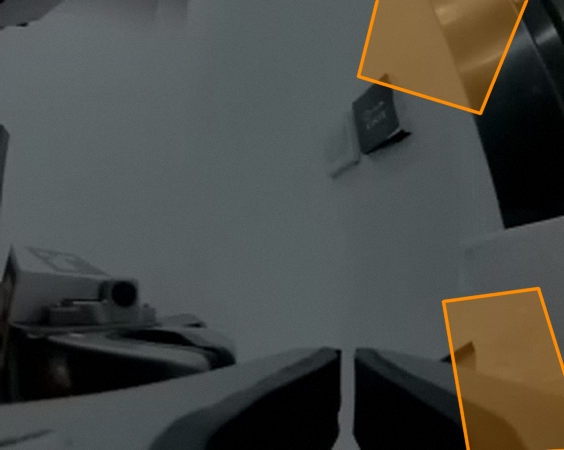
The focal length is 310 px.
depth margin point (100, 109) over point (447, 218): 6.3 feet
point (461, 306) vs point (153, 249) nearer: point (461, 306)
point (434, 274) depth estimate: 1.1 feet
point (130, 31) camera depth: 7.7 feet
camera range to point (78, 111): 7.2 feet
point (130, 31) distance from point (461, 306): 10.2 feet
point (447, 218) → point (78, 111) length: 9.0 feet
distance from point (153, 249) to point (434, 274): 7.3 feet
